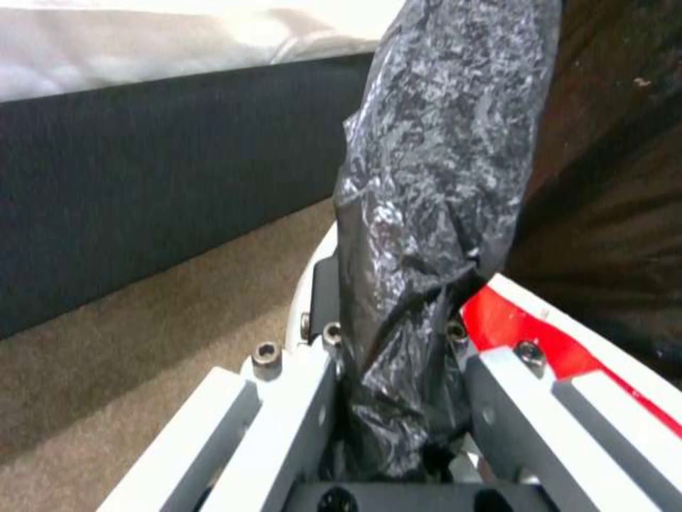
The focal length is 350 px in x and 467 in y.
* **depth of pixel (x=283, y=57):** 0.304 m
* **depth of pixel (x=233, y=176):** 0.318 m
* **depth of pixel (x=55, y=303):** 0.268 m
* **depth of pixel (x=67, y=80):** 0.213 m
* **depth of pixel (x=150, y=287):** 0.500 m
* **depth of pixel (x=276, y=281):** 0.578 m
